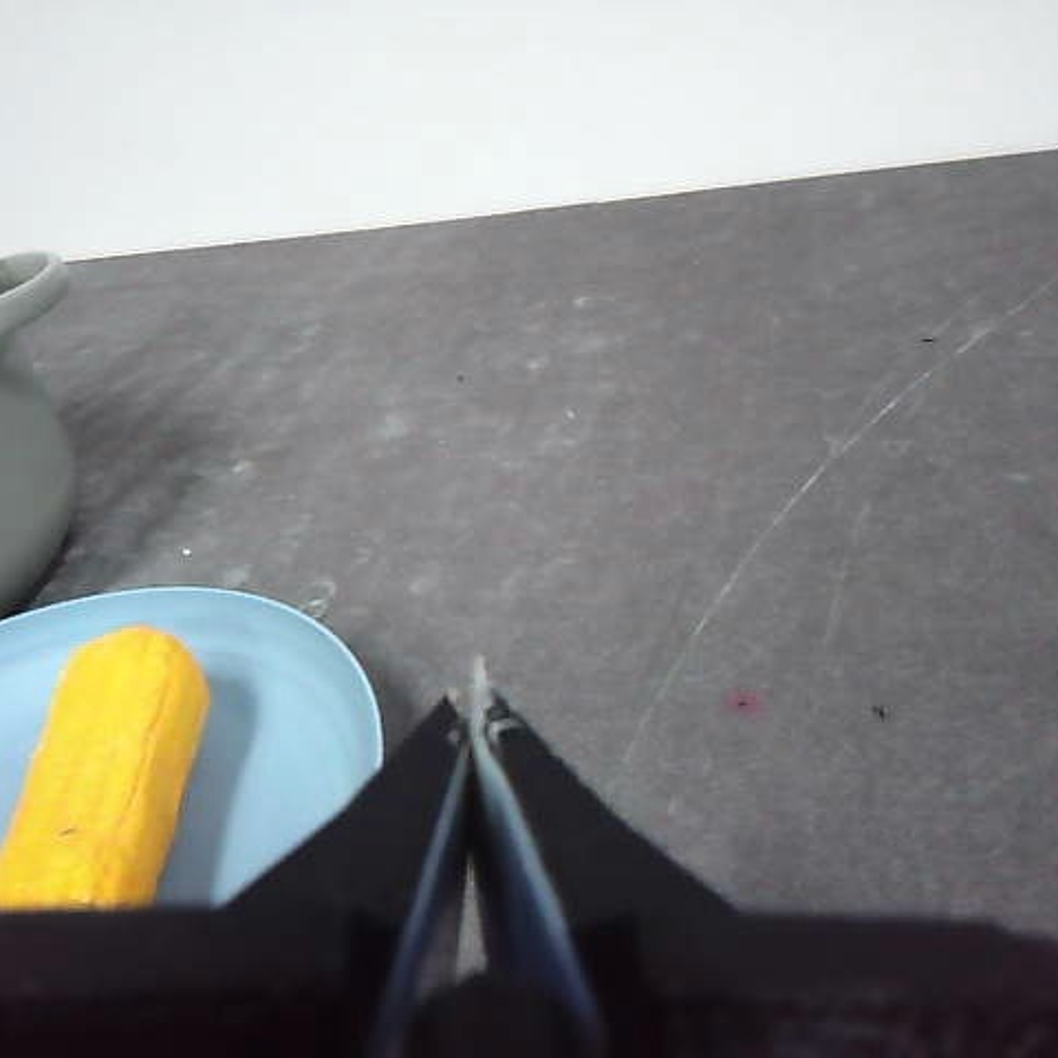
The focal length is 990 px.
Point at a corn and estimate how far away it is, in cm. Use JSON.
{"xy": [87, 843], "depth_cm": 23.8}
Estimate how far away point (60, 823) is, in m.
0.24
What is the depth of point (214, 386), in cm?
56.8
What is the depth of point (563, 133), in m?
0.72
